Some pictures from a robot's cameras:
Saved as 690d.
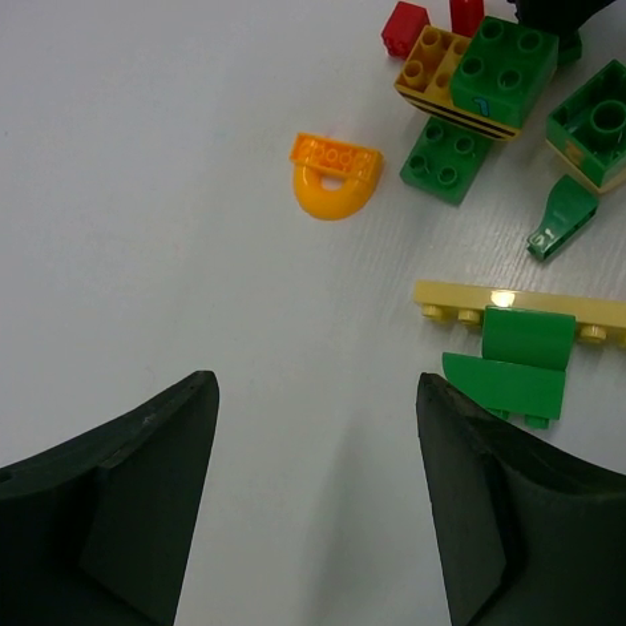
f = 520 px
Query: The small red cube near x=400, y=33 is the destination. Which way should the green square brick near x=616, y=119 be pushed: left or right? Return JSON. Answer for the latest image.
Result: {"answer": "left"}
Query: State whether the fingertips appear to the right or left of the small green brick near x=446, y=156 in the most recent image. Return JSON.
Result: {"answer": "left"}
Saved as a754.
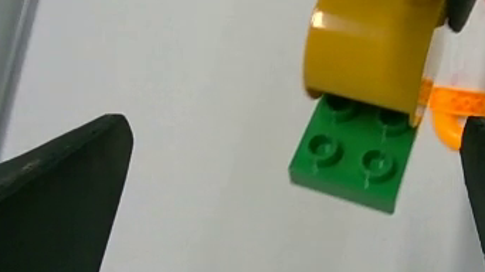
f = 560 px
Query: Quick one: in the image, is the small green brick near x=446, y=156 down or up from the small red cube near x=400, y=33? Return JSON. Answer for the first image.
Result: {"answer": "down"}
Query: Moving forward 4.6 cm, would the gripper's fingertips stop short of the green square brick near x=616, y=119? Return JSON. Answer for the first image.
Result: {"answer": true}
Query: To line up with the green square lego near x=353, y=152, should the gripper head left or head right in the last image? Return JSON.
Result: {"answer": "right"}
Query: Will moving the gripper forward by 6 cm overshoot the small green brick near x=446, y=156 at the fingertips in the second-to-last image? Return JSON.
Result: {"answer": false}
